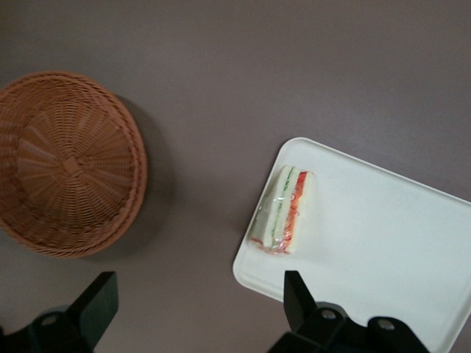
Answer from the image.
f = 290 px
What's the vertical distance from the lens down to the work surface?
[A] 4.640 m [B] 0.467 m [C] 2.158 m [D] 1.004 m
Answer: B
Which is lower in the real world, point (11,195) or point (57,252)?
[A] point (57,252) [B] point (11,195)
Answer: B
